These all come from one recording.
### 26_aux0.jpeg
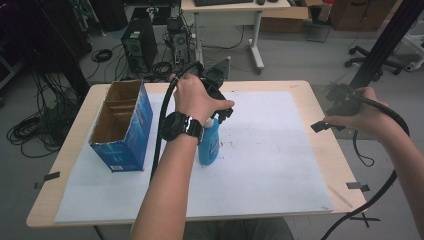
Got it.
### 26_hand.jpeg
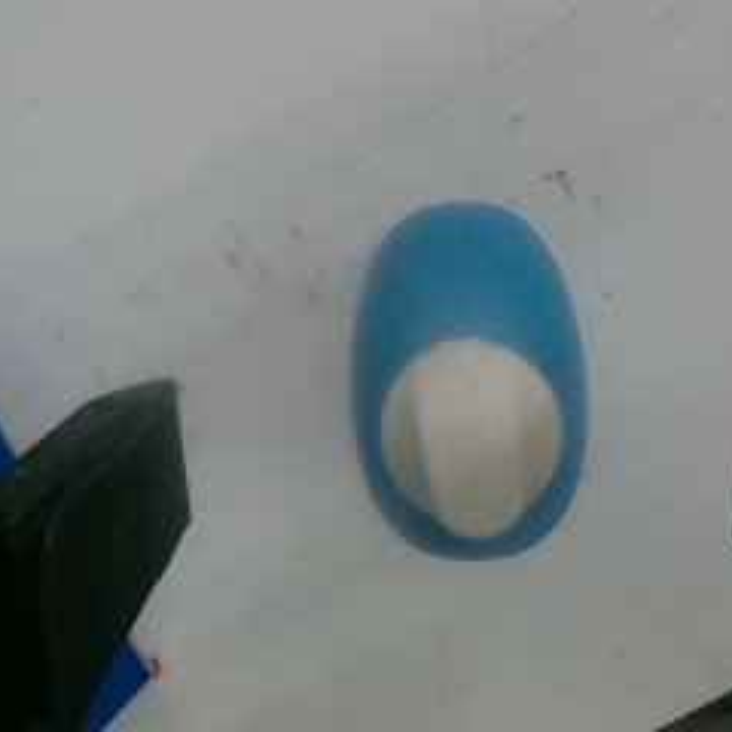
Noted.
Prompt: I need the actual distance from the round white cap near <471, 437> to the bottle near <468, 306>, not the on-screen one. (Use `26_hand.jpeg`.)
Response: ~1.4 in.

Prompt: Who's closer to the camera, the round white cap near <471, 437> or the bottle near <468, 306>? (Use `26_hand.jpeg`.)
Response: The round white cap.

